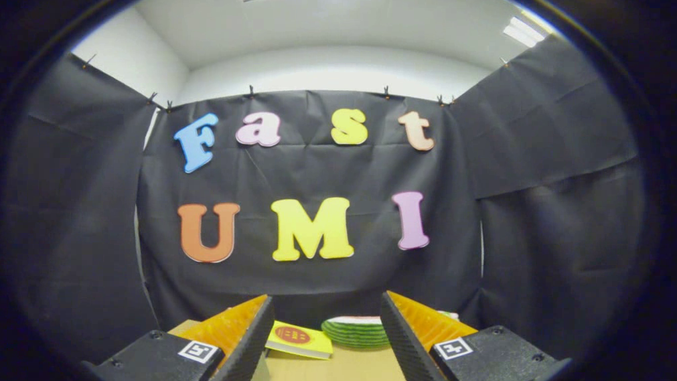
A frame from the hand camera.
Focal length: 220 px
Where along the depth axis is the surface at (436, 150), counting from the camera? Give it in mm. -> 1121 millimeters
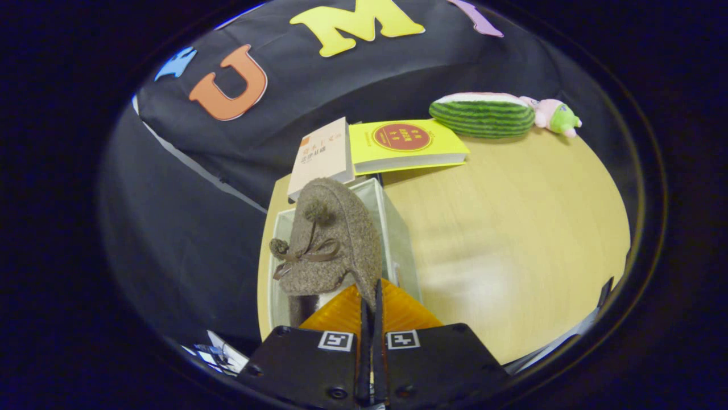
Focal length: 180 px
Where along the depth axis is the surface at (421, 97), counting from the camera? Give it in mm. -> 500 millimeters
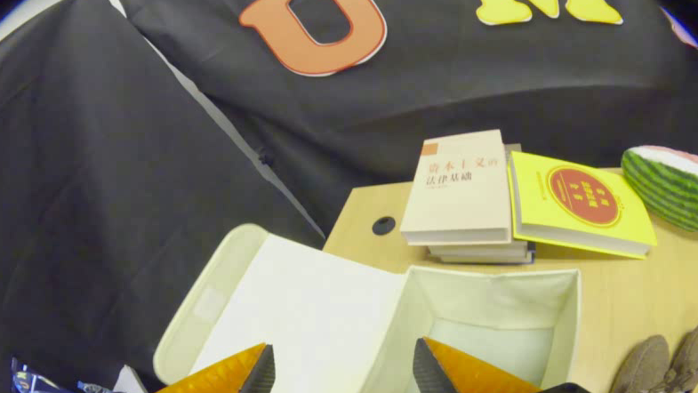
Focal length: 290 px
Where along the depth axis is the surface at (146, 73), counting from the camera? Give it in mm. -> 626 millimeters
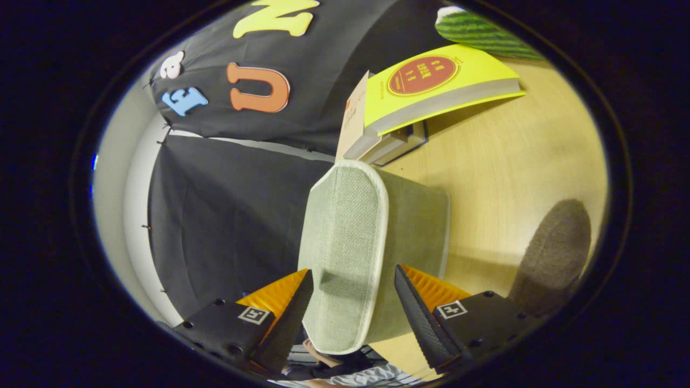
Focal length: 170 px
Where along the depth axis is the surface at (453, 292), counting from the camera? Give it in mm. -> 80 millimeters
